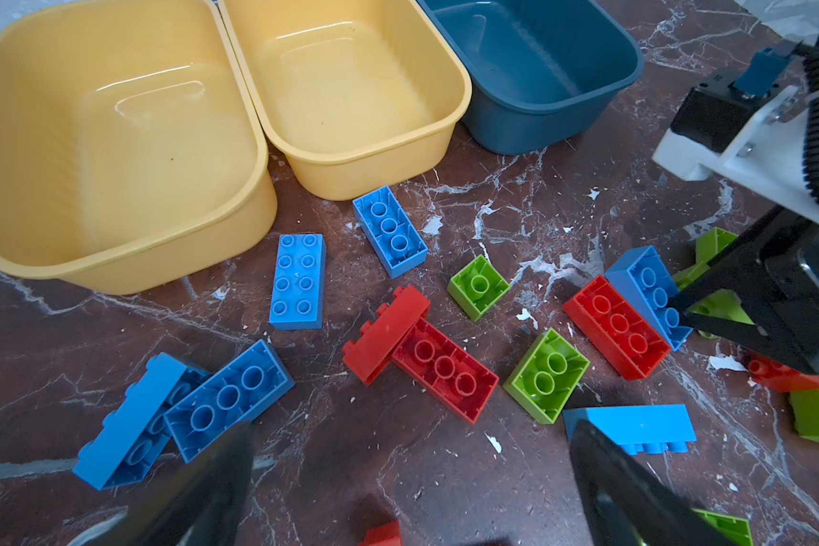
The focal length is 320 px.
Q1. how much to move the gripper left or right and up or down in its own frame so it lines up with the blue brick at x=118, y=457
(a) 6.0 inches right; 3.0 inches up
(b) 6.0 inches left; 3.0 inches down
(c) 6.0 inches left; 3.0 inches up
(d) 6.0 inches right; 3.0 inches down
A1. (b)

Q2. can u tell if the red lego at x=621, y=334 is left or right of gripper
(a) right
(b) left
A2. (a)

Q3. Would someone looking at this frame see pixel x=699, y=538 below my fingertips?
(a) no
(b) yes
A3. (b)

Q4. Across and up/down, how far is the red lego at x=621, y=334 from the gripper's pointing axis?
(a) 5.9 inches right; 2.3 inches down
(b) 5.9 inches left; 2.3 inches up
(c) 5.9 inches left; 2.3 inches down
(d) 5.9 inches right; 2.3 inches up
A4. (a)

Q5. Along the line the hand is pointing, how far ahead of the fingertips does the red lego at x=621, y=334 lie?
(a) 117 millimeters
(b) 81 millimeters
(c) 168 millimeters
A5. (a)

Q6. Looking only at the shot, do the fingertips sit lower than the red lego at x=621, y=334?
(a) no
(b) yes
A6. (b)

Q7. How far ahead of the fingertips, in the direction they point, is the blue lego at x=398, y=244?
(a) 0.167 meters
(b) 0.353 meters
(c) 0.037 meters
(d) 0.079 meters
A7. (a)

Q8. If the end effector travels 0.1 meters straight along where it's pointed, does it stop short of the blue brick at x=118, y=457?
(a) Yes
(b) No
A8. (b)

